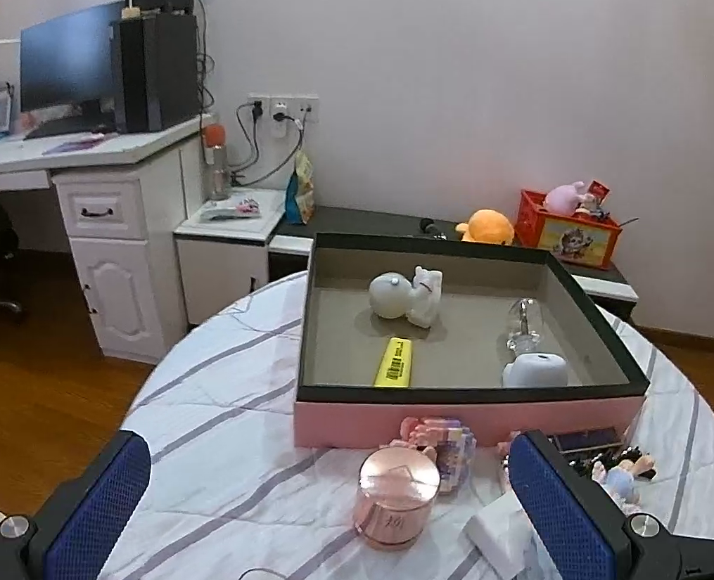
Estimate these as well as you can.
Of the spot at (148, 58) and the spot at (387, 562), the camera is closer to the spot at (387, 562).
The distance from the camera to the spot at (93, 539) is 6.6 cm.
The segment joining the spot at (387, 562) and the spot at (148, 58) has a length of 127.3 cm.
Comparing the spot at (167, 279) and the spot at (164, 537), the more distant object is the spot at (167, 279).
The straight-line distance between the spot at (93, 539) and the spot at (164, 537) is 18.2 cm.
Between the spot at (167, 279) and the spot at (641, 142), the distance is 169.6 cm.
